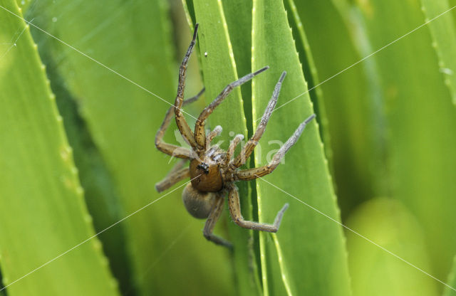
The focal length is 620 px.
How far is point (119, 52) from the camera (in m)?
0.105
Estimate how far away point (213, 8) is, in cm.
8.8
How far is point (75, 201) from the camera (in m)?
0.096
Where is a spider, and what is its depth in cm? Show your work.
Location: (215, 160)
Edge pixels: (196, 25), (228, 245)
Span in pixels = sqrt((228 - 196)^2 + (245 - 25)^2) = 222 px
Physical span ≈ 4.4 cm
Depth = focal length * physical span / span in pixels = 620 * 4.4 / 222 = 12.3 cm
